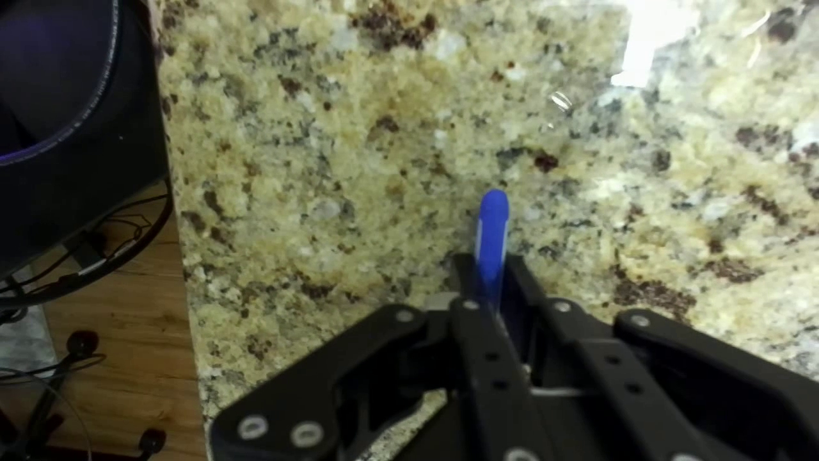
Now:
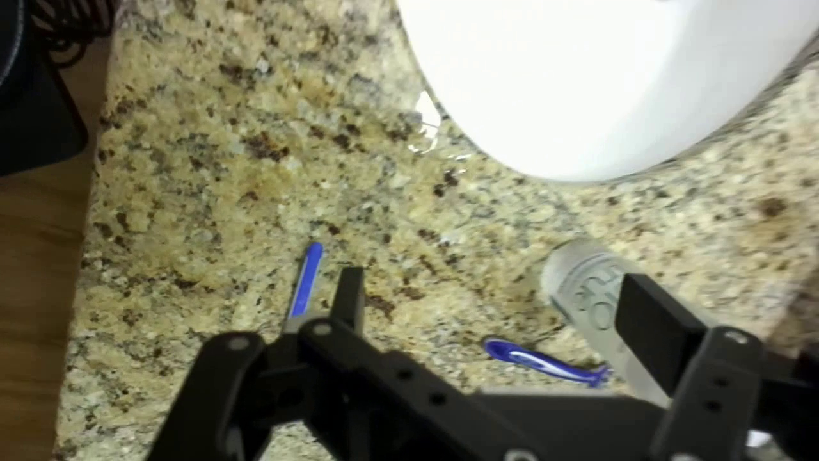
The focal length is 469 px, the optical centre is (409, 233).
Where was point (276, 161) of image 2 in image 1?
[417, 48]
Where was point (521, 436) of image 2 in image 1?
on the gripper
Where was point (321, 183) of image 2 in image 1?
[507, 71]
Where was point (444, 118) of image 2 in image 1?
out of view
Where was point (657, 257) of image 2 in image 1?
out of view
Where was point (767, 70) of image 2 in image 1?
out of view
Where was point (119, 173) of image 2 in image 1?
[192, 128]
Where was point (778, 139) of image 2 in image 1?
out of view
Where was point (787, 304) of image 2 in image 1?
out of view
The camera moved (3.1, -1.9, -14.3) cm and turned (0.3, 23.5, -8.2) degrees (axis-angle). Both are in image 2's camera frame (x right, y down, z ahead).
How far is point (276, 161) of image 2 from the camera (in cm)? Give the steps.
In image 1: (417, 48)
Lens distortion: small
Corrected for the turn = (417, 48) rotated by (-0.3, -23.5, 8.2) degrees = (245, 27)
Disparity in y = 27 - 161 = -134 px
Pixels from centre = 27 - 233 = -206 px
Depth = (focal length * move down - pixels from centre * move ahead) / disparity = (469 * (-1.9) - (-206) * (-14.3)) / (-134) = (-891.1 - 2945.8) / (-134) = -3836.9 / (-134) = 28.6 cm
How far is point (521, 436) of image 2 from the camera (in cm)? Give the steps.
In image 1: it moves with the camera, so can't triangulate
Estimated depth ~ 7.4 cm
